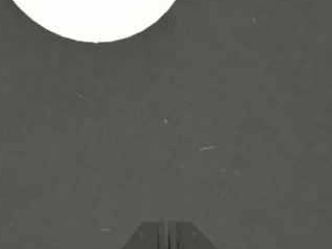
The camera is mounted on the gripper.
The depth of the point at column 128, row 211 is 415 mm.
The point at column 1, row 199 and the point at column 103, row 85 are 156 mm apart.
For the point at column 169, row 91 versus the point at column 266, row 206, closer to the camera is the point at column 169, row 91.
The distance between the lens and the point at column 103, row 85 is 353 mm.
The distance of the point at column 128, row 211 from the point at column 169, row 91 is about 135 mm.
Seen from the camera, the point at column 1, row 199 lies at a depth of 397 mm.
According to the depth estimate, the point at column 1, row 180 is 387 mm from the camera.
